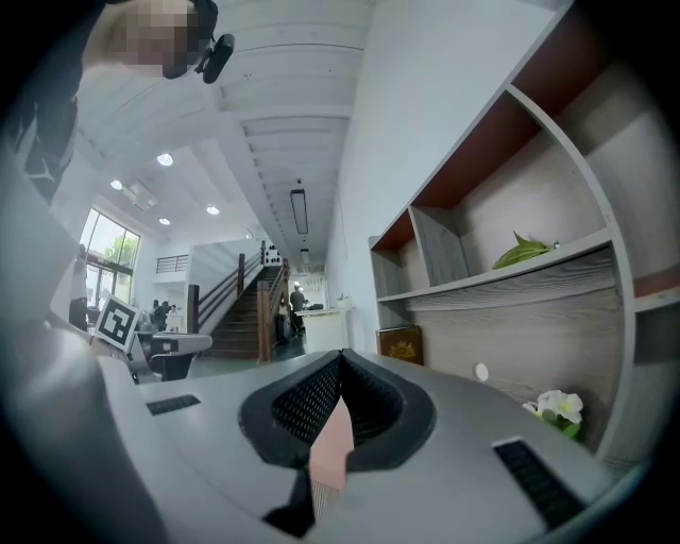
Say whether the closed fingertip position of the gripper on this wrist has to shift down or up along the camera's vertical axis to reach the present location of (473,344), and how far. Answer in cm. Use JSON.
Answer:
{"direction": "down", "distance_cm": 12.7}

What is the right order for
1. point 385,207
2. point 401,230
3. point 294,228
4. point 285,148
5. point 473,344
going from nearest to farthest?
point 473,344 < point 401,230 < point 385,207 < point 285,148 < point 294,228

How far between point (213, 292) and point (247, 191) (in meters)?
2.21

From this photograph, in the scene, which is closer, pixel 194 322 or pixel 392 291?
pixel 392 291

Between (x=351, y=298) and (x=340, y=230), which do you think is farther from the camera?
(x=340, y=230)

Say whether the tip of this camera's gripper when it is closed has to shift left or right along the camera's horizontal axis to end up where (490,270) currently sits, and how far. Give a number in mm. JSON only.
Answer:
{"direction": "right", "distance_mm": 330}

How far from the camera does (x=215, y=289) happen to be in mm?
2860

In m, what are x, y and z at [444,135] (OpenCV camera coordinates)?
(0.305, -0.401, 0.337)

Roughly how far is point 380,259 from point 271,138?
1.87m

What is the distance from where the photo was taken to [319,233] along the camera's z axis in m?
3.74

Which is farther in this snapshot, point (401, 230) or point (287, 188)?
point (287, 188)

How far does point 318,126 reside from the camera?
1360 mm

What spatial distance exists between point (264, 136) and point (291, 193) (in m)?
0.76

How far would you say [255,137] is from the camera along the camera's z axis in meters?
1.34

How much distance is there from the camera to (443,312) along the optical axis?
0.42 m

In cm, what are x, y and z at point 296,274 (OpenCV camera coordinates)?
(-133.7, 8.7, 482.6)

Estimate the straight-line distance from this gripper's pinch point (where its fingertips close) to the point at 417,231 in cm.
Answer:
32.6

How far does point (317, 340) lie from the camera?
113.7cm

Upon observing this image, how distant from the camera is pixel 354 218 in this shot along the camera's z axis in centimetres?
141.2

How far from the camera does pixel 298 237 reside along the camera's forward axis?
3.85m

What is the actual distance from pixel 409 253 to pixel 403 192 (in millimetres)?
263

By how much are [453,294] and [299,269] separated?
186.14 inches

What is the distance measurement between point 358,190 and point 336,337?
116.1 cm

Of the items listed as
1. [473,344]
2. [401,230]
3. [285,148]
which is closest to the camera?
[473,344]

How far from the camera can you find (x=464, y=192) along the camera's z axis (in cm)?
30.1

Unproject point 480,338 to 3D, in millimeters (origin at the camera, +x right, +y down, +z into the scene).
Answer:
(328, 156, 290)

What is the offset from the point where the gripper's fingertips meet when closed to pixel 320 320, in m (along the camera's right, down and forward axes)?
(-0.141, 0.302, 1.035)
